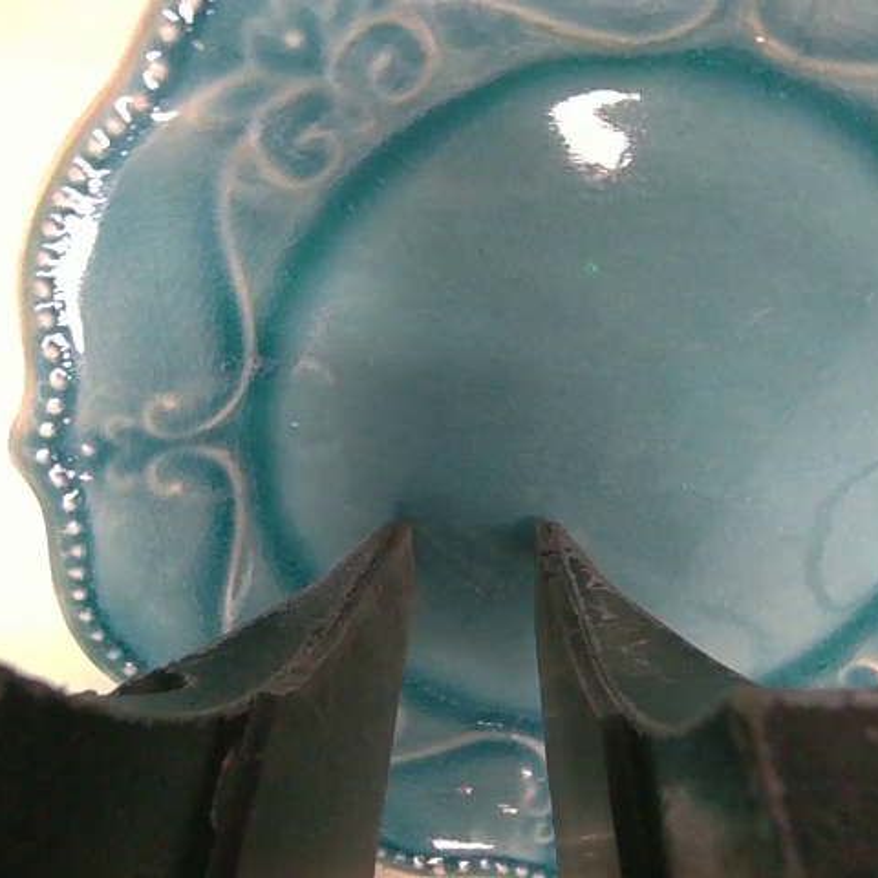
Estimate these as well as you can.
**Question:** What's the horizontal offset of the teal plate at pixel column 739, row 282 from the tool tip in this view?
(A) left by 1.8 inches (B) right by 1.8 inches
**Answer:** B

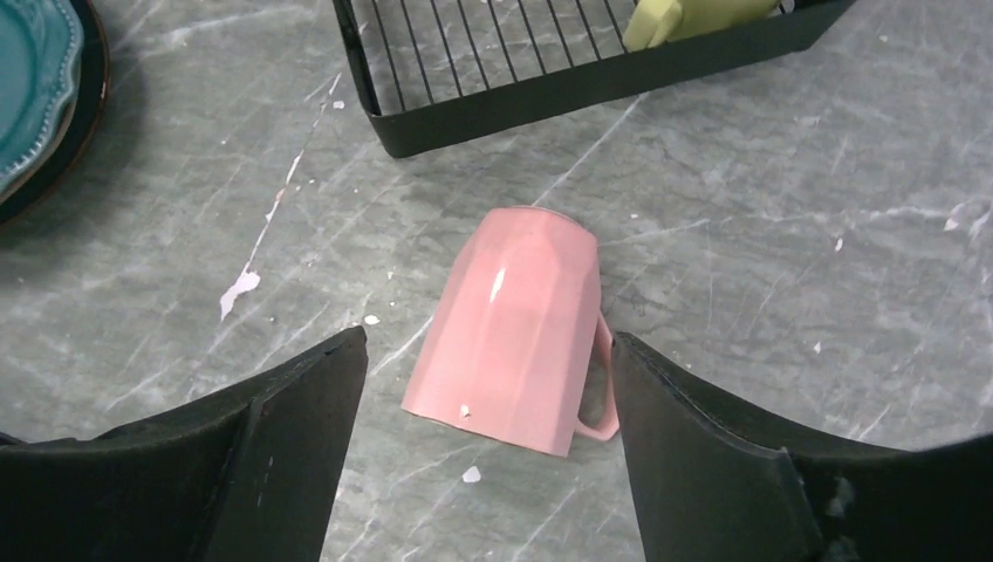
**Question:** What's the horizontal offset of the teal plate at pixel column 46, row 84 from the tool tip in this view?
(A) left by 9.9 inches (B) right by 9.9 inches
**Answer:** A

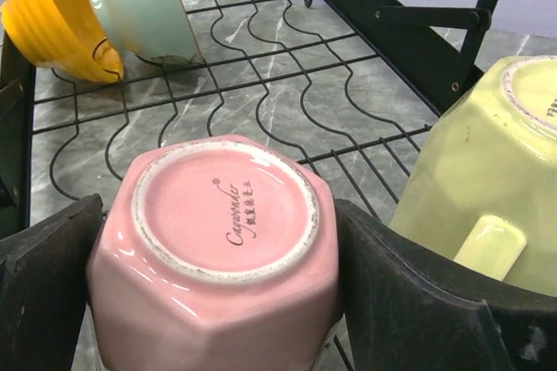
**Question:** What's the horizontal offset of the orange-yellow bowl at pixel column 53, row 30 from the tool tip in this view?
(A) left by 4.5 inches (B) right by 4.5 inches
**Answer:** A

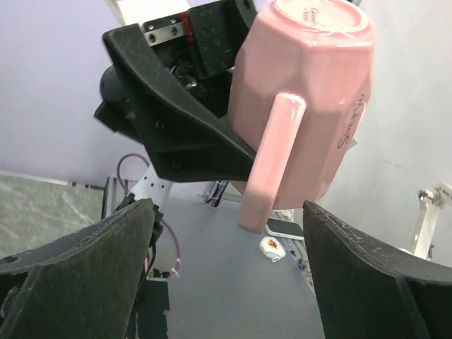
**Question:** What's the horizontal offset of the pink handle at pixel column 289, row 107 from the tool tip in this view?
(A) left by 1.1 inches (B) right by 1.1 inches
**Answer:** B

